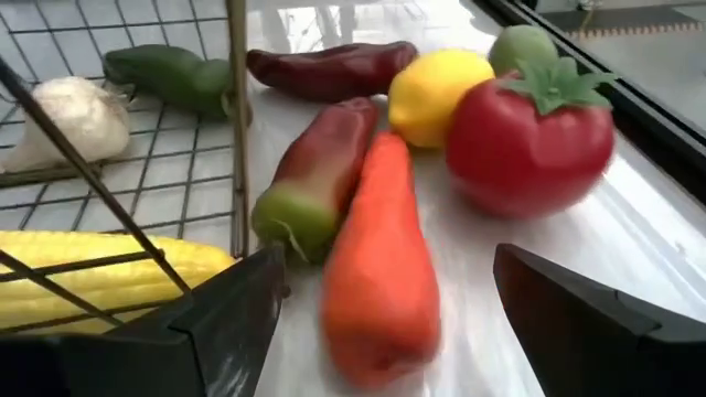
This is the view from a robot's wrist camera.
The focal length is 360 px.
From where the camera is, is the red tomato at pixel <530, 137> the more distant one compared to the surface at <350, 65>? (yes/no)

No

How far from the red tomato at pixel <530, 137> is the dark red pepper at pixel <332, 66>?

Around 142 millimetres

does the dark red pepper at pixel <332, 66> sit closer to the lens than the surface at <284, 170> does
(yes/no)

No

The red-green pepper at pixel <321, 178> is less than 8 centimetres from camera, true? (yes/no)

No

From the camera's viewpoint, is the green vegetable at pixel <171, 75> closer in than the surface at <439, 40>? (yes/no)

Yes

